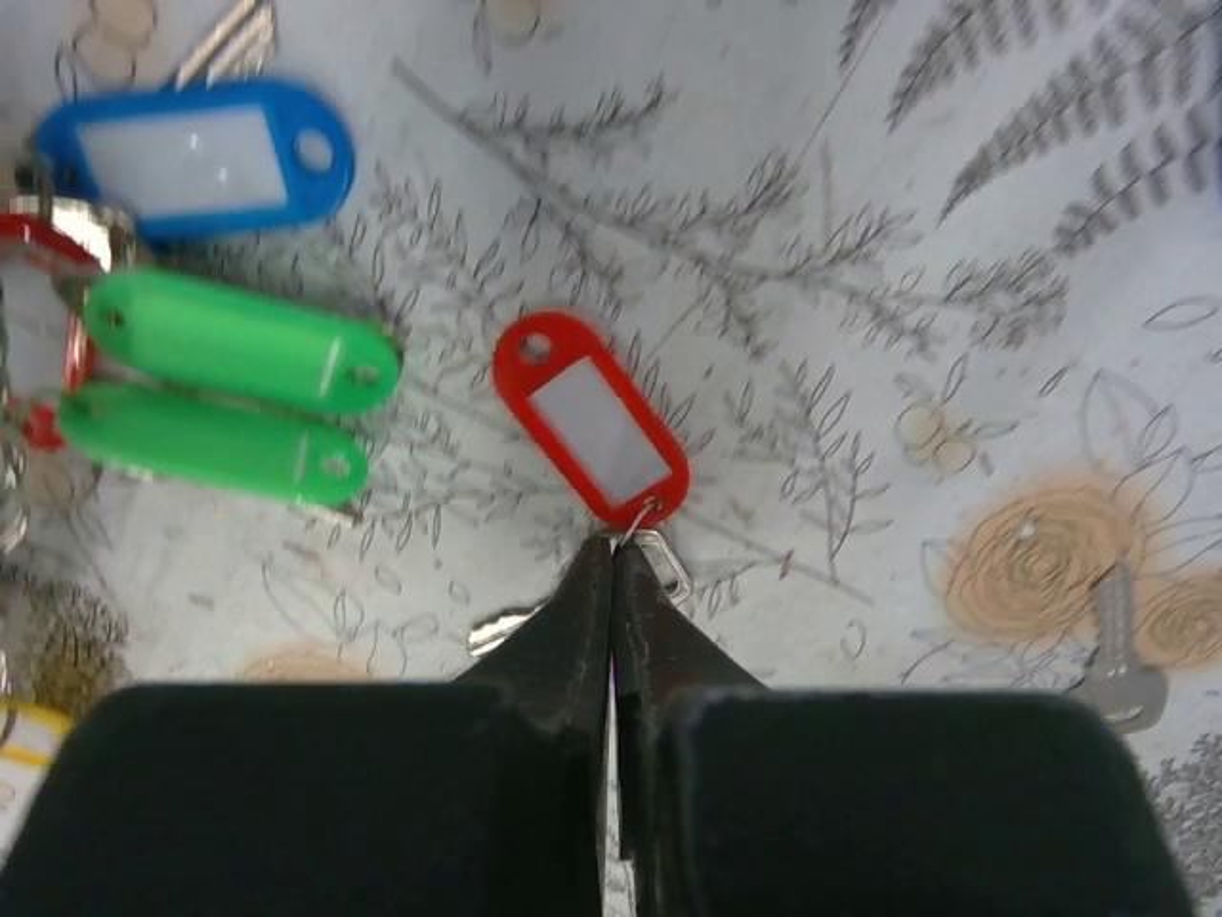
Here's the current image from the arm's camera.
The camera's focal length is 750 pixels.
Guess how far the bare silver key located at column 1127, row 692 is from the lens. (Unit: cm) The bare silver key located at column 1127, row 692 sits about 17.8 centimeters away.
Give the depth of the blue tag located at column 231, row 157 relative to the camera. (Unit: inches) It's roughly 4.7 inches from the lens.
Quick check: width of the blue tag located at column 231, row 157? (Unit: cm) Roughly 2.2 centimeters.
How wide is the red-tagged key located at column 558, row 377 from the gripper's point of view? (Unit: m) Maybe 0.022 meters.
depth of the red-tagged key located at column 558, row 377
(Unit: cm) Estimated at 13.8 centimeters.
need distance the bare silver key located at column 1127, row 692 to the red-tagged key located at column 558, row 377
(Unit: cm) That's roughly 15.6 centimeters.
